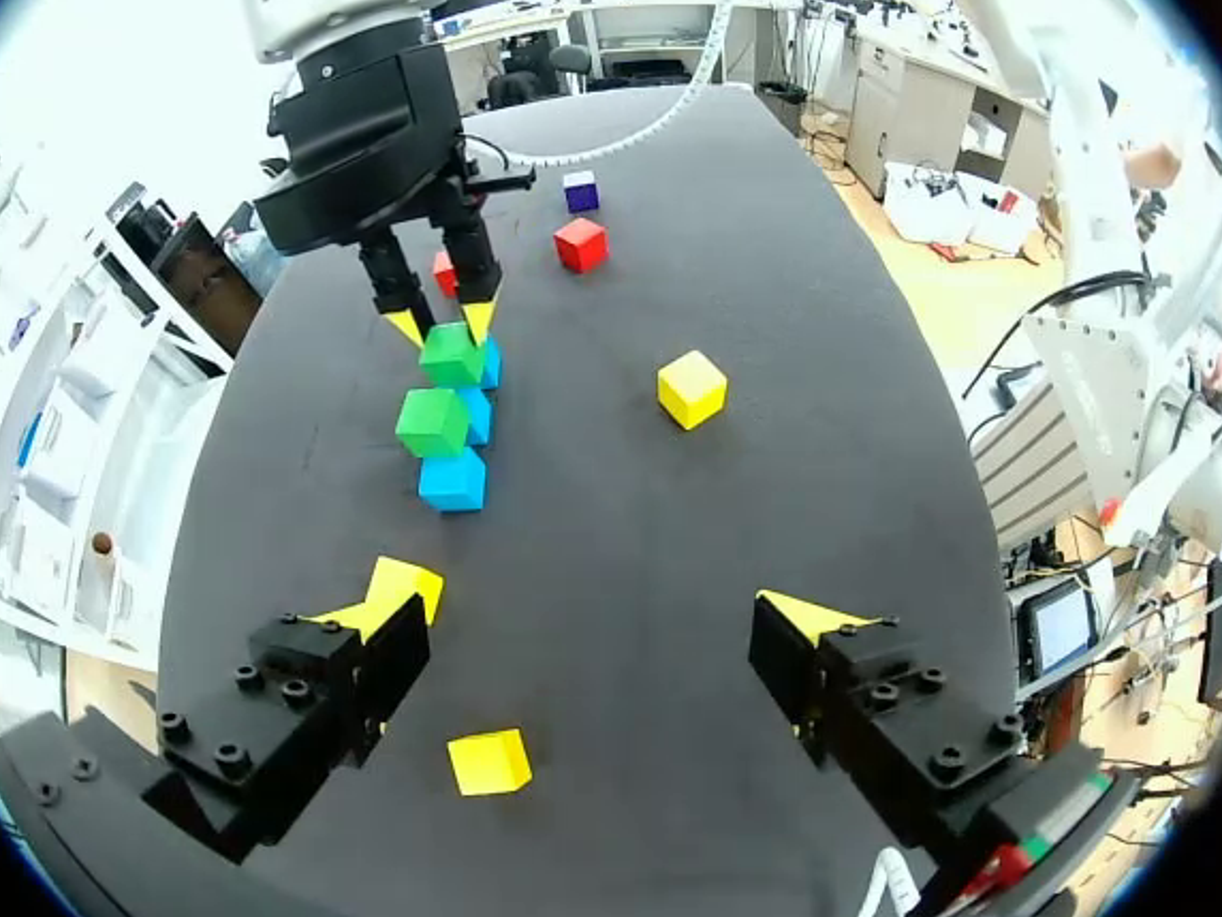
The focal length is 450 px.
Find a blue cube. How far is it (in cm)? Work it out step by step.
Location: (449, 482)
Edge pixels: (419, 479), (486, 479)
Size in the image = 486 - 419 = 67 px
Actual size ≈ 4.0 cm
Distance = focal length × actual size / size in the image = 450 × 4.0 / 67 = 26.9 cm
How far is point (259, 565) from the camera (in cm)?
27.1
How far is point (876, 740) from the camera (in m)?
0.045
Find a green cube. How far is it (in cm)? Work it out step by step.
Location: (434, 417)
Edge pixels: (432, 390), (432, 456)
Size in the image = 456 - 390 = 66 px
Actual size ≈ 3.7 cm
Distance = focal length × actual size / size in the image = 450 × 3.7 / 66 = 25.2 cm
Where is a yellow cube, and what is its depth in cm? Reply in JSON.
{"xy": [488, 759], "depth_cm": 17.2}
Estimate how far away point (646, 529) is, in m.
0.249
